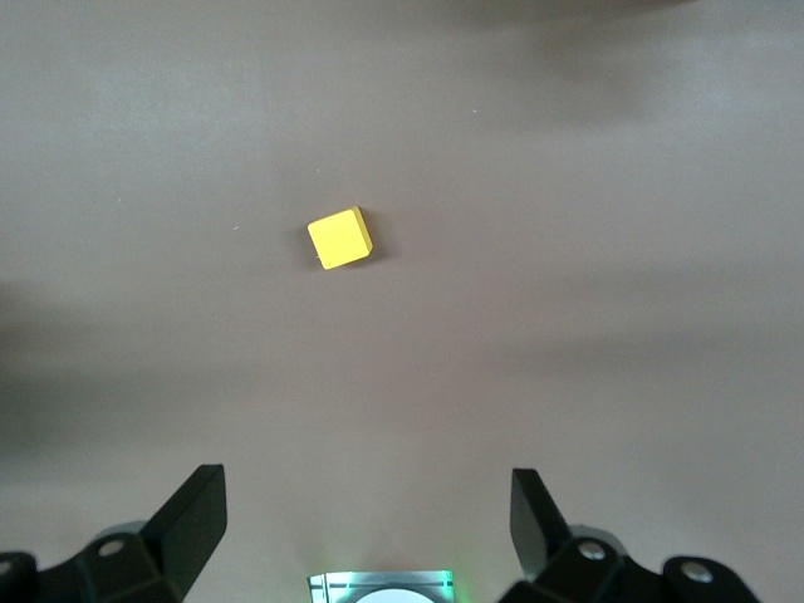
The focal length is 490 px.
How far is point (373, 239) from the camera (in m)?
0.54
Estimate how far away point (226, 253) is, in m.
0.55
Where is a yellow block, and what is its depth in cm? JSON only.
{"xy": [339, 235], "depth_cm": 49.0}
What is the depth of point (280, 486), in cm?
62.6
